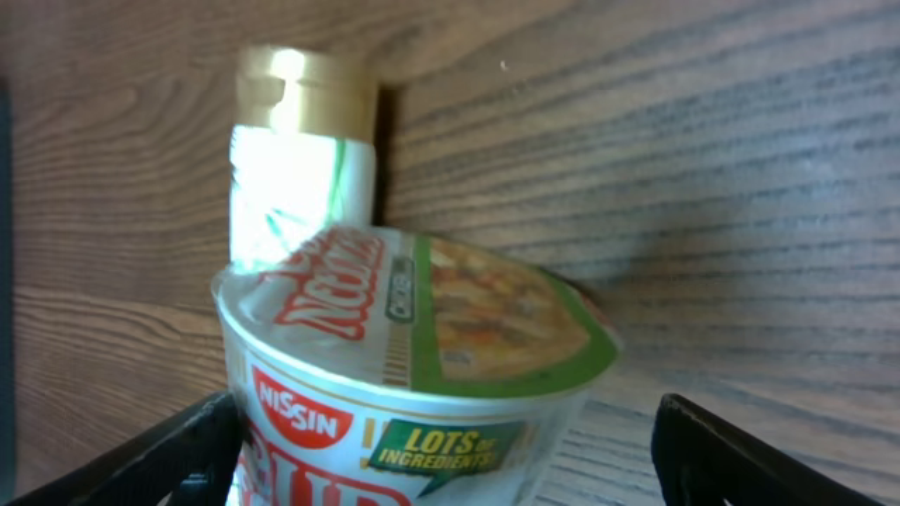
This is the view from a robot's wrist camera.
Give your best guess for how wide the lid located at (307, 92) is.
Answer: 1.0 inches
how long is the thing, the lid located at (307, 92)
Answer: 1.8 inches
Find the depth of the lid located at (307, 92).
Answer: 5.8 inches
